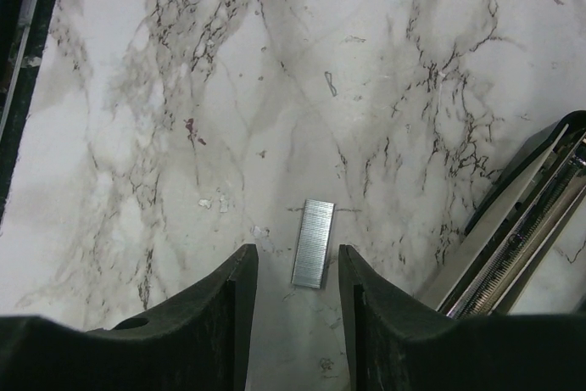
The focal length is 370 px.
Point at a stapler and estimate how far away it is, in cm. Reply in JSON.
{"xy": [563, 163], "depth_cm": 14.3}
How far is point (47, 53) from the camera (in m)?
0.169
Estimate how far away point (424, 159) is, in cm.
16.6
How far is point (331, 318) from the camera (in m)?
0.155
